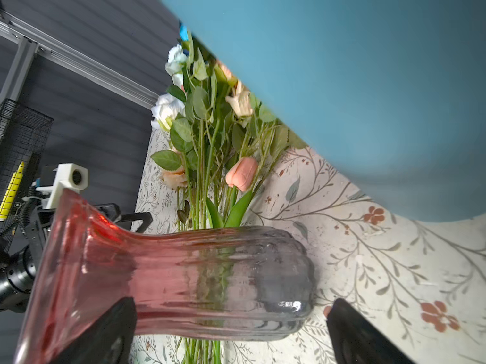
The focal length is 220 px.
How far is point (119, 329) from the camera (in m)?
0.080
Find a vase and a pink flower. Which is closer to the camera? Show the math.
Vase: at (225, 283), depth ≈ 15.8 cm
Pink flower: at (240, 176), depth ≈ 27.6 cm
Compare the depths: 15.8 < 27.6
Answer: vase
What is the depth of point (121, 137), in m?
0.797
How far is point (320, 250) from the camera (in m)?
0.222
